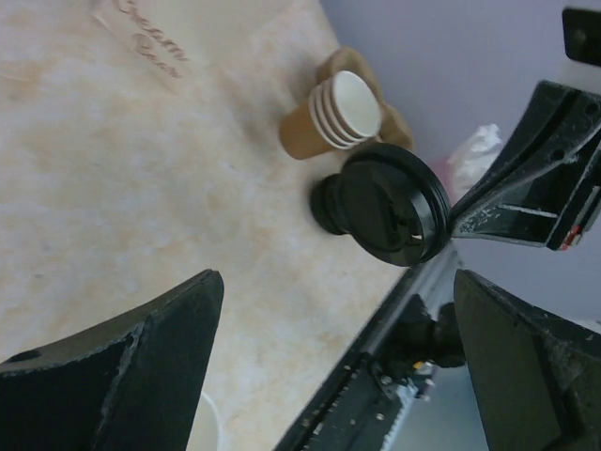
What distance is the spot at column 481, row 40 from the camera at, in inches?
about 26.9 inches
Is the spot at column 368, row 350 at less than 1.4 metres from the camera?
yep
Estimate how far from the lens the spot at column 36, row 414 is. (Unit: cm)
about 6.2 centimetres
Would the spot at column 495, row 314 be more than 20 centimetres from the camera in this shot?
nope
